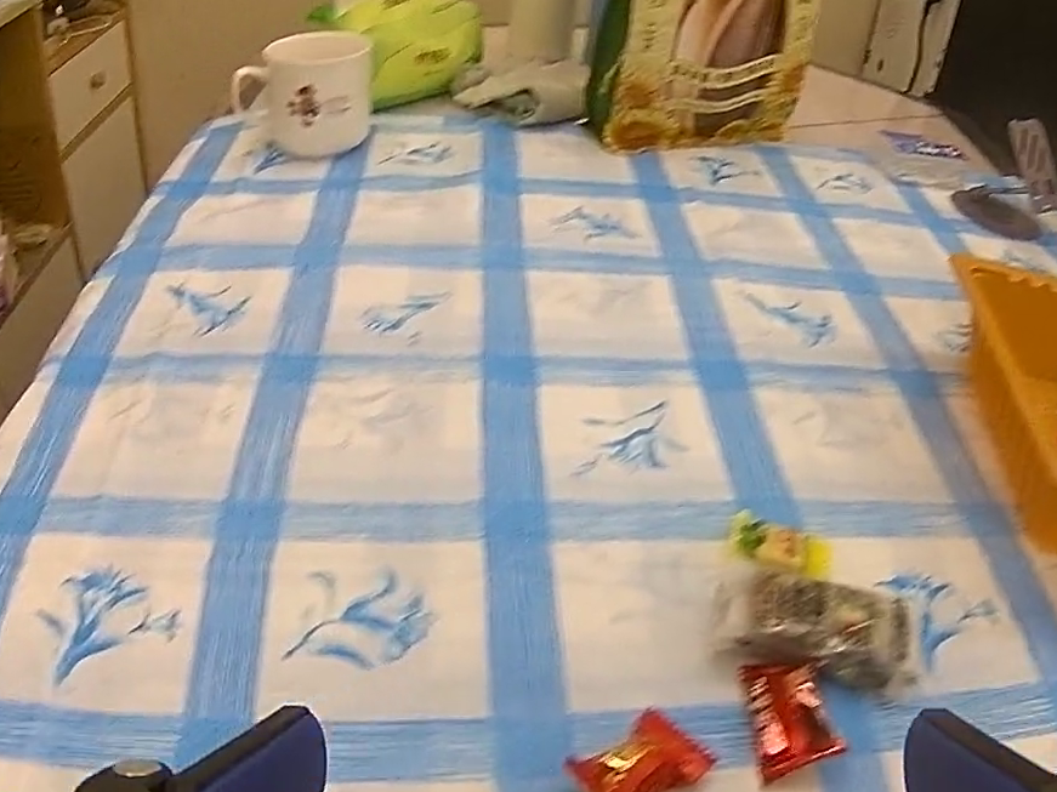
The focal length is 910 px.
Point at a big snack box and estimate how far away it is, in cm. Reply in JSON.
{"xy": [717, 3], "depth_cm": 62.9}
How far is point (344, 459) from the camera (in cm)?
41.1
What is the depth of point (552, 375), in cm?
47.6
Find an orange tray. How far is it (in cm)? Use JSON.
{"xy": [1040, 297], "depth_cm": 51.4}
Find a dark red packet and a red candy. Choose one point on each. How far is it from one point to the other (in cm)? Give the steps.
Dark red packet: pixel (790, 722), depth ≈ 32.3 cm
Red candy: pixel (636, 764), depth ≈ 29.8 cm
Difference across the image ≈ 5.8 cm
Depth difference = 32.3 - 29.8 = 2.5 cm
Distance = sqrt(difference across the image^2 + depth difference^2) = sqrt(5.8^2 + 2.5^2) = 6.3 cm
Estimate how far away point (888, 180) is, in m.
0.746
